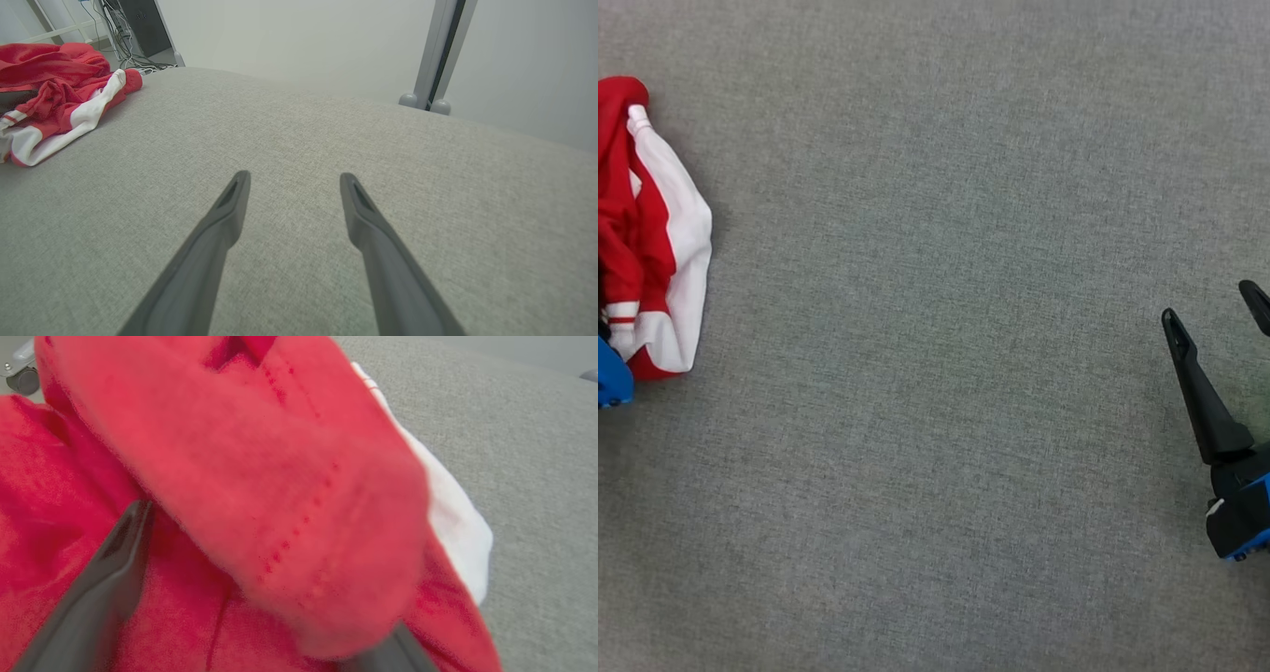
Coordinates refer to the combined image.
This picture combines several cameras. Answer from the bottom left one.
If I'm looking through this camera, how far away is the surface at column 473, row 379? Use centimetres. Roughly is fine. About 26 centimetres
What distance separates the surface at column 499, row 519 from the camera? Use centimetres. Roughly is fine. About 18 centimetres
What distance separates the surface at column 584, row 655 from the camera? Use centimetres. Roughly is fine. About 15 centimetres
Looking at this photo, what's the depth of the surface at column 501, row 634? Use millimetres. About 149 millimetres
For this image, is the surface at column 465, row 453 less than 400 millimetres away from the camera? Yes
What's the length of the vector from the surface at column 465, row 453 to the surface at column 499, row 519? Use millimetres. About 42 millimetres
